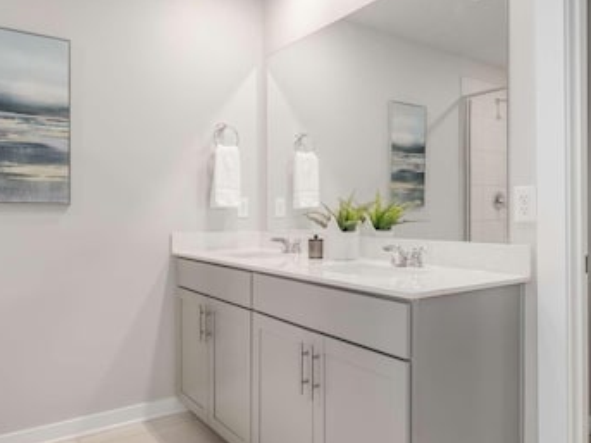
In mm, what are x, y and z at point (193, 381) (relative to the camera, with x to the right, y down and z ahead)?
(-513, 815, 2668)

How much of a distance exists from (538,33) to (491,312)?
0.91 metres

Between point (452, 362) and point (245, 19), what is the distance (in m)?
2.45

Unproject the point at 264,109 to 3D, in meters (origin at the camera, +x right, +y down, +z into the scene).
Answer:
(-0.18, -0.69, 3.15)

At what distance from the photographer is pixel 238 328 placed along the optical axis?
222 cm

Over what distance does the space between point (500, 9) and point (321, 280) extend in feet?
3.74

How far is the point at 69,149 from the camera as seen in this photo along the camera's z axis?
2573 millimetres

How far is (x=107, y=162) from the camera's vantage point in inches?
106

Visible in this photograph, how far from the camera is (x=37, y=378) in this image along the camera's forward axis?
2.54 meters

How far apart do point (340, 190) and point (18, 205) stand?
1529 millimetres

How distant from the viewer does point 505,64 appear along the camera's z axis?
174cm

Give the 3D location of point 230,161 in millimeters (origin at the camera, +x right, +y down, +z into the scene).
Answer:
(-365, -344, 2922)

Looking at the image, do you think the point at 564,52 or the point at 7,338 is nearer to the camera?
the point at 564,52

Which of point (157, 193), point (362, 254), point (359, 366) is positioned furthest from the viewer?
point (157, 193)

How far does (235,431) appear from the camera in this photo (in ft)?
7.42

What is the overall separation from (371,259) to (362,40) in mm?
1037

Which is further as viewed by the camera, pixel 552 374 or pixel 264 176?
pixel 264 176

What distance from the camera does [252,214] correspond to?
3.15 meters

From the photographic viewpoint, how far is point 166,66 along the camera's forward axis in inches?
112

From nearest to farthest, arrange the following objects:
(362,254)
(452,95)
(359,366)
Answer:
(359,366), (452,95), (362,254)

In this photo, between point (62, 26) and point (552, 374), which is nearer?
point (552, 374)

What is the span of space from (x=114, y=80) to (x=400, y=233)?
1673mm

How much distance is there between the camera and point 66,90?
2542mm
